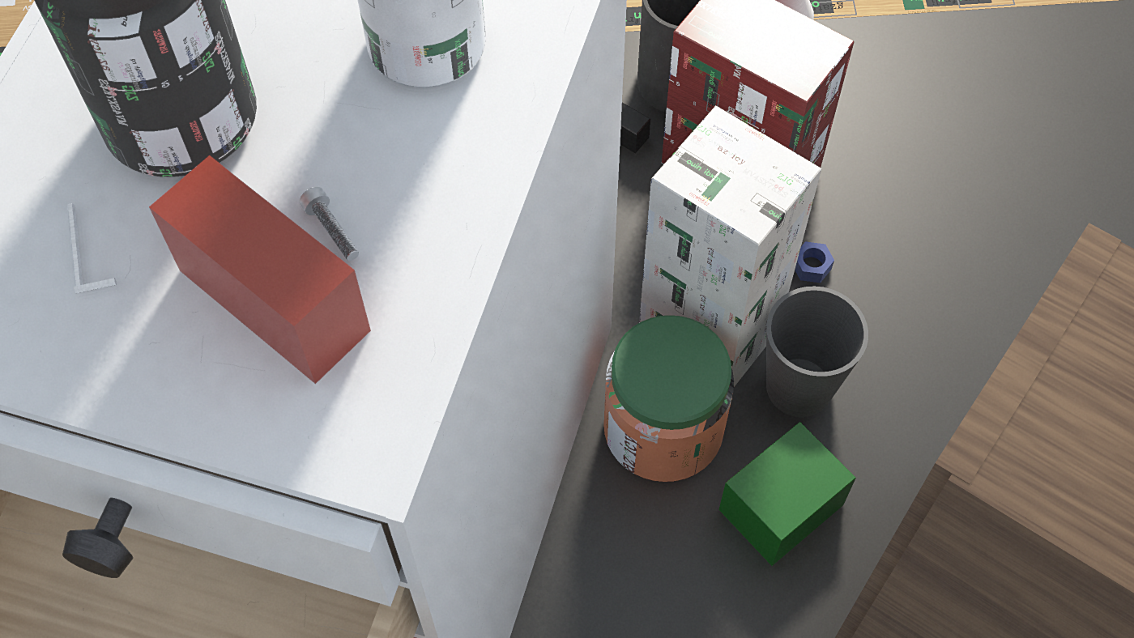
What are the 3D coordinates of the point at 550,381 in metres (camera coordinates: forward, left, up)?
(0.818, 0.009, -0.036)

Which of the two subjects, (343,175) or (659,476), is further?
(659,476)

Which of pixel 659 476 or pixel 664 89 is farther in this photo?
pixel 664 89

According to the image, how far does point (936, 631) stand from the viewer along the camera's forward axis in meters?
0.79

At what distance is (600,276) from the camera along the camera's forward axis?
91.3 cm

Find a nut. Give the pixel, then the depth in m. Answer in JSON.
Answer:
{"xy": [817, 253], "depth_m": 1.067}

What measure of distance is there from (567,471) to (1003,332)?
33.3 cm

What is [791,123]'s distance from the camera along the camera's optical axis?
973mm

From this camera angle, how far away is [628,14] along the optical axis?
1958mm

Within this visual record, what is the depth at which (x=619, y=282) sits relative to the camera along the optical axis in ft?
3.49

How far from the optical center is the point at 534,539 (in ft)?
3.05

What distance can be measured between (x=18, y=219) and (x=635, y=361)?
1.395ft

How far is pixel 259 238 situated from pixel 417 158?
10.0 centimetres

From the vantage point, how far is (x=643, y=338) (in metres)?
0.93

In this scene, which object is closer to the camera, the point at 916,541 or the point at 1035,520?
the point at 1035,520

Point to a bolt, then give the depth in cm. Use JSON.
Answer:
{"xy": [319, 207], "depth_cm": 59.7}

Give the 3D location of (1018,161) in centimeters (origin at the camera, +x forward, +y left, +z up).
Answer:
(111.3, -34.9, 12.2)

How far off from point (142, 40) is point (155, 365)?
12.8cm

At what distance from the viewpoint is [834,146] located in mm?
1120
